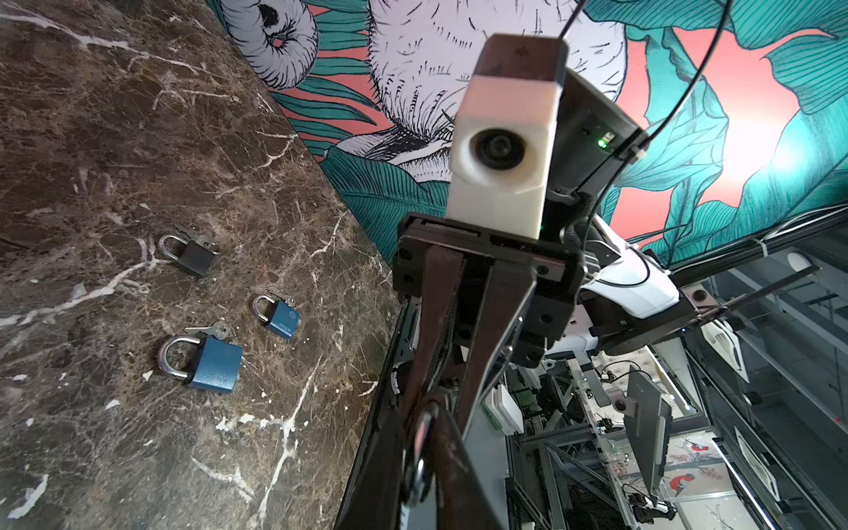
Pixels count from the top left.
Prompt: How far are the gripper fingertips from the blue padlock at <284, 319>?
Response: I'd put it at 340 mm.

Prompt: To get my fingers lined up with the large black padlock at <201, 251>, which way and how far do I move sideways?
Response: Around 235 mm left.

Prompt: Tool tip moves 500 mm along its heading. Still short of the large black padlock at <201, 251> afterwards? Reply YES or NO.
Response: NO

